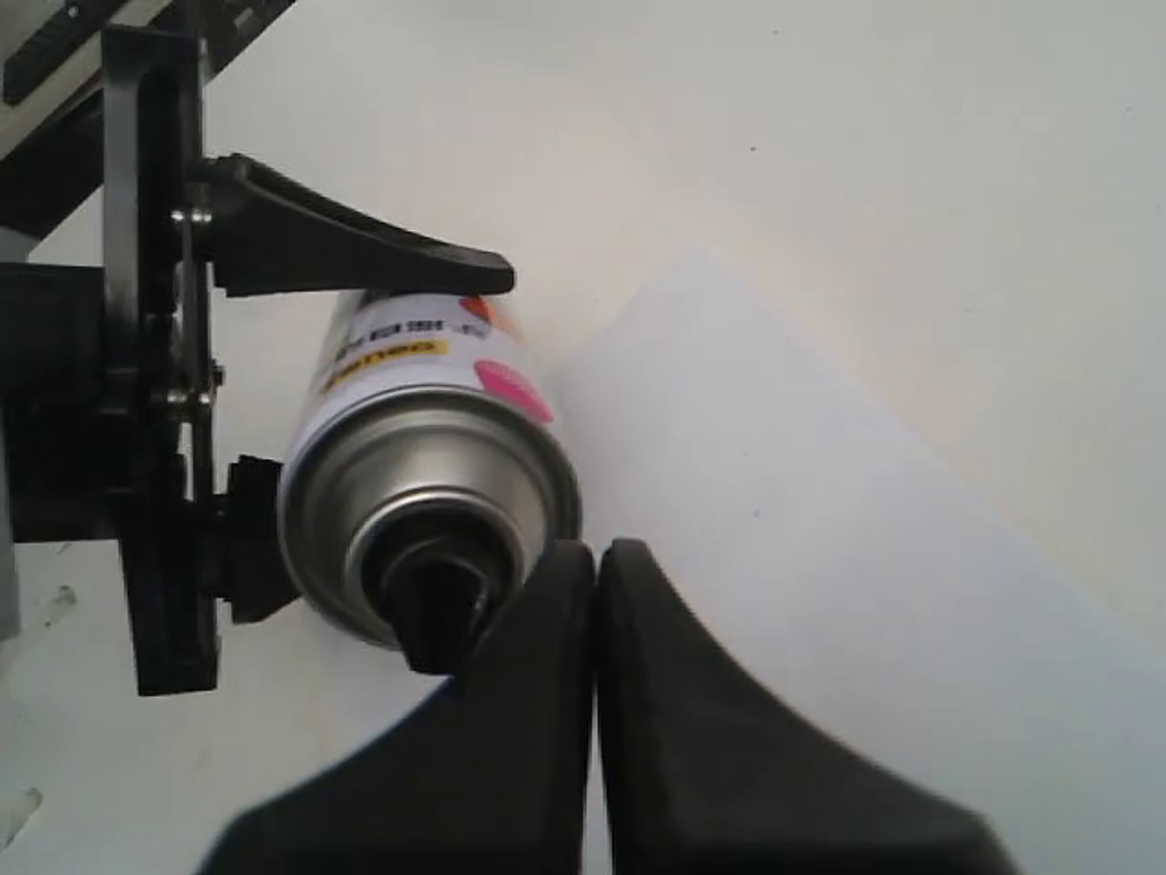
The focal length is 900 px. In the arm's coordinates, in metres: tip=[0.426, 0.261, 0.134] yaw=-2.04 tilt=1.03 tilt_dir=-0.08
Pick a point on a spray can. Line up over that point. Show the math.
Spray can: at (427, 482)
Going straight down, the gripper lands at: (895, 806)
Gap right in the image ≈ -0.056 m
Gap up in the image ≈ 0.050 m
Image right, in the arm's axes = (cos(yaw), sin(yaw)) = (cos(-2.04), sin(-2.04)) = (-0.452, -0.892)
Image up, in the arm's axes = (-sin(yaw), cos(yaw)) = (0.892, -0.452)
Move = gap right × image right + gap up × image up = -0.056 × (-0.452, -0.892) + 0.050 × (0.892, -0.452) = (0.070, 0.027) m
Goal = tip + move = (0.426, 0.261) + (0.070, 0.027) = (0.496, 0.288) m
Length of the move = √(0.070² + 0.027²) = 0.075 m
Lined up to begin with (within 0.02 m)? 0.075 ≥ 0.02, so no
